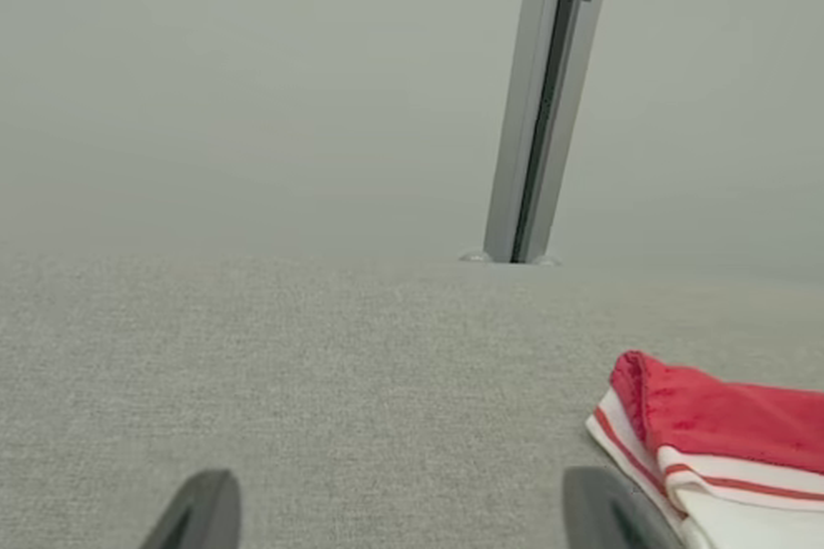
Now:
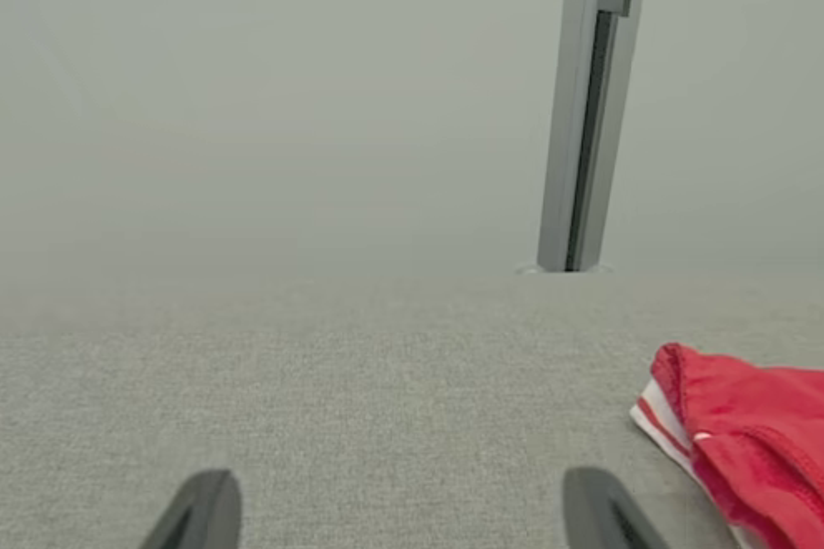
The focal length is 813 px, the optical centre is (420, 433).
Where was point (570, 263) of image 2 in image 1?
[517, 253]
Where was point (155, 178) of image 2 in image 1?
[83, 134]
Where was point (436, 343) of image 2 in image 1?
[380, 335]
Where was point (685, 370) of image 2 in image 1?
[647, 381]
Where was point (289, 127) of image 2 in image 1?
[231, 89]
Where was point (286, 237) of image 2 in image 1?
[223, 205]
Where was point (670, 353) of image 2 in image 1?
[631, 362]
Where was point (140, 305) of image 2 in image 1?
[57, 274]
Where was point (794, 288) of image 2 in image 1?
[748, 296]
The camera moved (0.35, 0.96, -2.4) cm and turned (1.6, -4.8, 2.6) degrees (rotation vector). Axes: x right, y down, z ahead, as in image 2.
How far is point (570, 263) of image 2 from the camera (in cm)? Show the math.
Same point in image 1: (517, 253)
Lens distortion: small
Without the rotation = (517, 253) rotated by (-1.6, 4.8, -2.6) degrees = (578, 269)
Shift in x = 578 - 570 = 8 px, too small to triangulate
Depth by eye ≈ 84.2 cm
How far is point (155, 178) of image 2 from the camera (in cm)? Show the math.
Same point in image 1: (83, 134)
Lens distortion: small
Without the rotation = (83, 134) rotated by (-1.6, 4.8, -2.6) degrees = (151, 182)
Shift in x = 151 - 155 = -4 px, too small to triangulate
Depth by eye ≈ 74.4 cm
